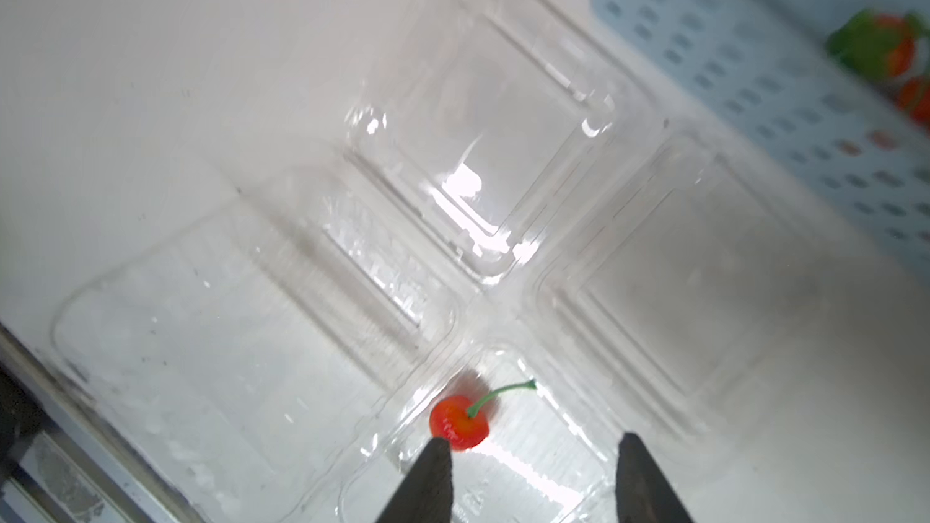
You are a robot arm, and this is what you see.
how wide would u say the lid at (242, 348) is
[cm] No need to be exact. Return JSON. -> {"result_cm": 17}
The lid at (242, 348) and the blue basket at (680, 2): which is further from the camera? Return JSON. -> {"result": "lid"}
